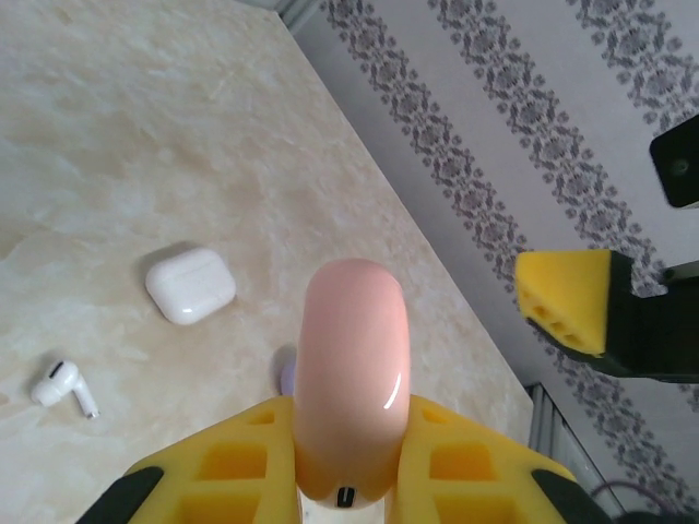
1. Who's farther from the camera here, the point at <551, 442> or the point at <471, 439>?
Probably the point at <551, 442>.
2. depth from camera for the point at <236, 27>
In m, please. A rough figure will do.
Close to 0.53 m.
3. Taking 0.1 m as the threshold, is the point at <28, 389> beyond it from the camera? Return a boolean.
true
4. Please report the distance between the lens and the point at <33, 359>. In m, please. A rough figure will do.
Close to 0.21 m.
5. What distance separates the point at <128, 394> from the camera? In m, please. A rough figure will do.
It's roughly 0.24 m from the lens.
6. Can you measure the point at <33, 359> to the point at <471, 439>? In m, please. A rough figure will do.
Just about 0.22 m.
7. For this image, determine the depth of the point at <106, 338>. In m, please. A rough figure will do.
It's roughly 0.24 m from the lens.
